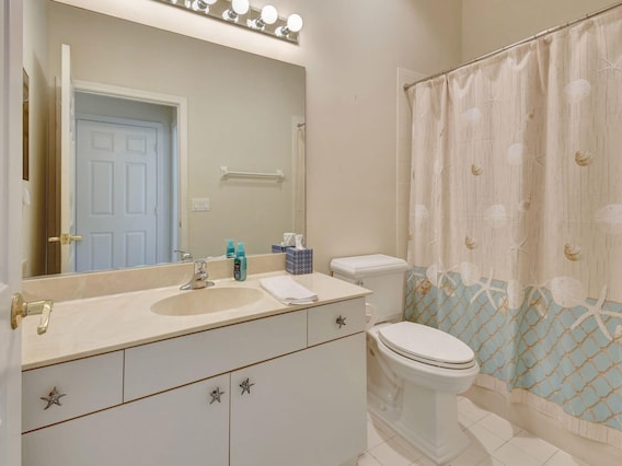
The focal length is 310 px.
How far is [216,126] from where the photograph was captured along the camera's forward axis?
1457 millimetres

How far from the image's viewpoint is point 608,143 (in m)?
1.29

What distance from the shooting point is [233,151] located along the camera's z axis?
4.96 ft

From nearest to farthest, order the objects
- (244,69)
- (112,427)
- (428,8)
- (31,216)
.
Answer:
(112,427)
(31,216)
(244,69)
(428,8)

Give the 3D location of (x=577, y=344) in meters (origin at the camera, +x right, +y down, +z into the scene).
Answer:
(1.15, 0.48, 1.38)

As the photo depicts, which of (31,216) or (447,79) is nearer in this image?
(31,216)

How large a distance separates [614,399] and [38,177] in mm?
2374

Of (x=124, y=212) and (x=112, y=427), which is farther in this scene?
(x=124, y=212)

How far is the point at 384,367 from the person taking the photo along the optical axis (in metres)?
1.66

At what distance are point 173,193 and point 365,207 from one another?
1.12m

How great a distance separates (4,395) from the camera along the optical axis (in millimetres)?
515

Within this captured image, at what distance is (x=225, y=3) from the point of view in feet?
4.74

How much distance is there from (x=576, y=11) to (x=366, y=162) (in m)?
1.44

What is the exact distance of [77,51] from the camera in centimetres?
115

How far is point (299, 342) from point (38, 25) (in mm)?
1469

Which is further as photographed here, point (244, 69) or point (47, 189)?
point (244, 69)

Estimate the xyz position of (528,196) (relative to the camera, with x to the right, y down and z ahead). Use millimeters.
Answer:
(1038, -175, 1521)

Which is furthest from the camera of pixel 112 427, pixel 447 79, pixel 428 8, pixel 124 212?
pixel 428 8

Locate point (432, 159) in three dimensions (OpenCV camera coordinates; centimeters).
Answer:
(75, -46, 195)

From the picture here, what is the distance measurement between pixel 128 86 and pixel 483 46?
235 centimetres

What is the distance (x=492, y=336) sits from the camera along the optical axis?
1.67 metres

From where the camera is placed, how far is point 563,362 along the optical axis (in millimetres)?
1421

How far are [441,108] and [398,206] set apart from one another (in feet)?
2.07
